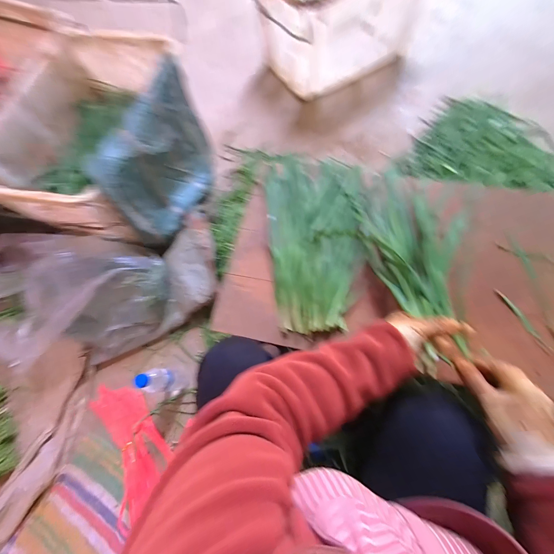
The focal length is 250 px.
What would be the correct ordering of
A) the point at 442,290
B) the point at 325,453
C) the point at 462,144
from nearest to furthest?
the point at 442,290 < the point at 325,453 < the point at 462,144

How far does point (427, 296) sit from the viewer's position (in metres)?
0.390

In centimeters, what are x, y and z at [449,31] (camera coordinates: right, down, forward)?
(89.7, -127.5, 129.3)

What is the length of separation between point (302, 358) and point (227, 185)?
0.900 metres

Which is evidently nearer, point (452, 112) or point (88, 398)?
point (88, 398)

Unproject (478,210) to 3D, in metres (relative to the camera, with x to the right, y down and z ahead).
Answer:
(0.410, -0.135, 0.506)

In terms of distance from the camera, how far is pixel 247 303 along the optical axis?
493 millimetres

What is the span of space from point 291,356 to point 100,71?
1.290 m

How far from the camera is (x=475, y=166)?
82.7cm

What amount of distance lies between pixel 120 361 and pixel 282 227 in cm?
73.7

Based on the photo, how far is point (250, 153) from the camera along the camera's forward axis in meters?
1.133

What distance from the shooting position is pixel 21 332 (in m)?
0.813

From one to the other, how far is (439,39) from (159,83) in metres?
1.532

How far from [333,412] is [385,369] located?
0.285 feet

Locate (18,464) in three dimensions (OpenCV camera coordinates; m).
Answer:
(-0.753, 0.548, 0.727)

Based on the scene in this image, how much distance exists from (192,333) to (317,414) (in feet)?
2.143

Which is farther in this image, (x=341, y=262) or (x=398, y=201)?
(x=398, y=201)

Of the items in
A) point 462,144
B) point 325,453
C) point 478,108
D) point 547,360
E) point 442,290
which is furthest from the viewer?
point 478,108

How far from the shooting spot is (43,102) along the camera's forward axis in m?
0.876

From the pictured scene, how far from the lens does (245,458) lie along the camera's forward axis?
0.673ft

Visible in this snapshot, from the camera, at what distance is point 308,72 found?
1.011m

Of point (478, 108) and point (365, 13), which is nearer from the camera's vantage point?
point (365, 13)

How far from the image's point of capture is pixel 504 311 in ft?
1.517
